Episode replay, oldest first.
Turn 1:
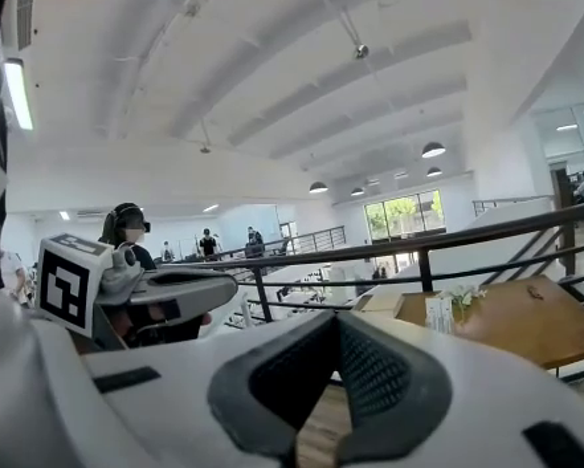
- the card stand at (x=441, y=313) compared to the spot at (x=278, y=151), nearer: The card stand at (x=441, y=313).
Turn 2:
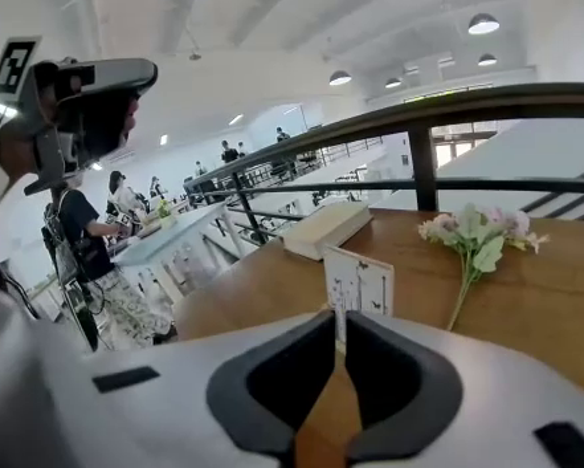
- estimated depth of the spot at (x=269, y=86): 13.7 feet.
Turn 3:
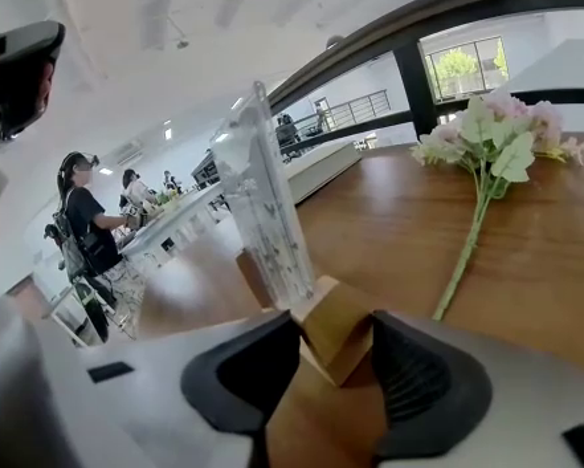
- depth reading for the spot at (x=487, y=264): 0.3 feet.
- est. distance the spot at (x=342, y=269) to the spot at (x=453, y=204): 0.4 feet.
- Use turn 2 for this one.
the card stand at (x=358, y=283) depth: 0.6 feet.
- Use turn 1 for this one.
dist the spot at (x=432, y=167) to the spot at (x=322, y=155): 11.7 feet.
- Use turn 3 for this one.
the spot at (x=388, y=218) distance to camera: 0.7 feet.
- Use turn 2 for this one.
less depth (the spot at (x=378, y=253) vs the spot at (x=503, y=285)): The spot at (x=503, y=285).
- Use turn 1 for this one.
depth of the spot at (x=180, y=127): 12.2 feet.
